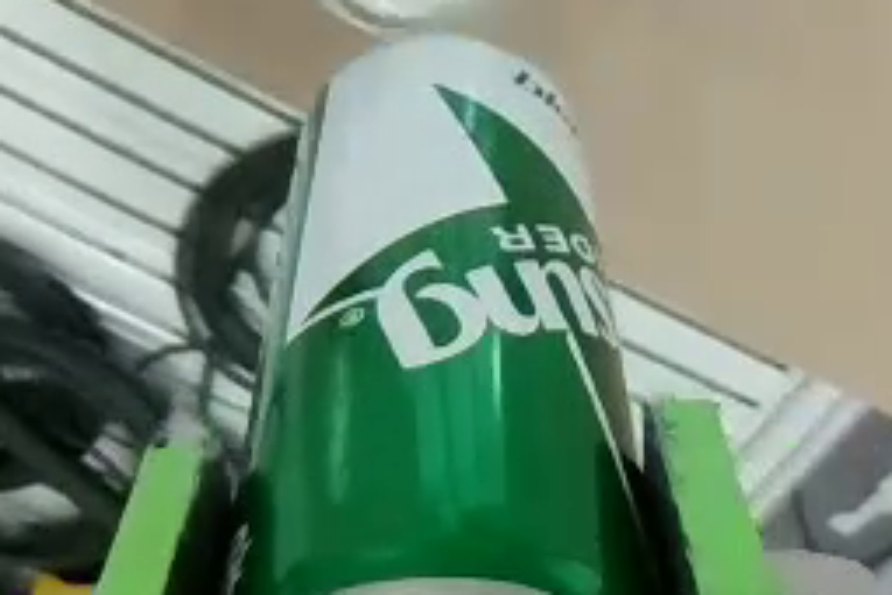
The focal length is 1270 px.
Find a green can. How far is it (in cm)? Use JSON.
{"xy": [442, 568], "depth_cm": 11.0}
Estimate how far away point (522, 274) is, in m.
0.15
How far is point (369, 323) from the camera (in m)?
0.14
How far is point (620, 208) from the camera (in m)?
0.50
